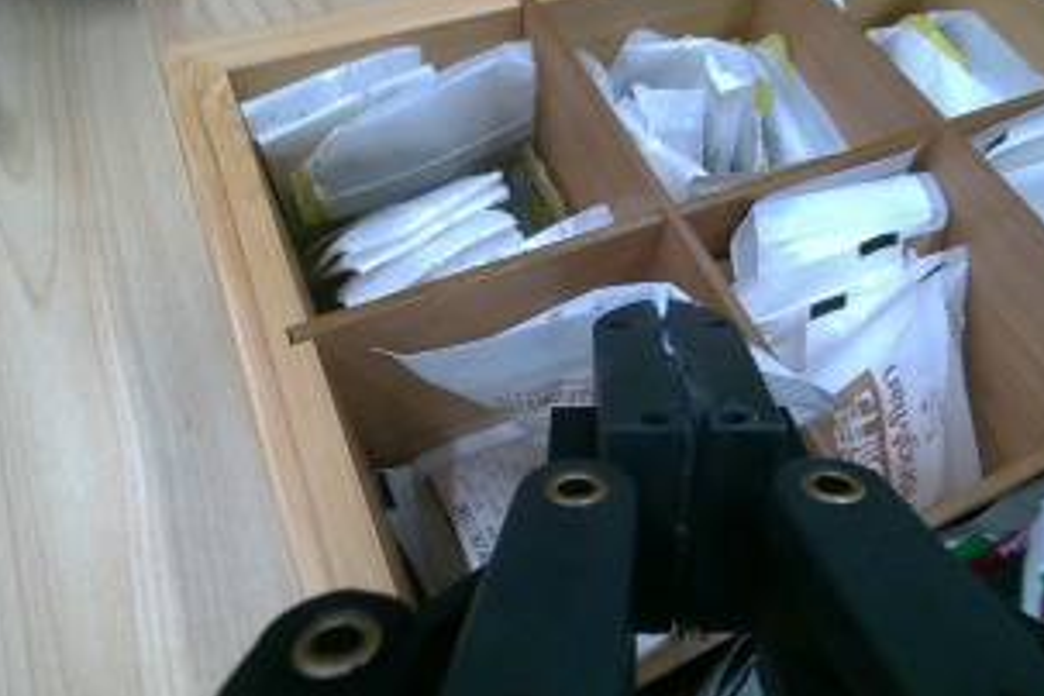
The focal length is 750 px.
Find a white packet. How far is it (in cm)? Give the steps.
Position in the image: (387, 156)
Edge pixels: (306, 194), (537, 79)
Apparent span = sqrt((537 - 306)**2 + (194 - 79)**2) = 258 px
Actual span ~ 5.8 cm
Distance = focal length * actual span / apparent span = 750 * 5.8 / 258 = 16.9 cm
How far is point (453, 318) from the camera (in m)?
0.14
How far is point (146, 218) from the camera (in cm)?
22.2
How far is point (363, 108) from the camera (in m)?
0.16
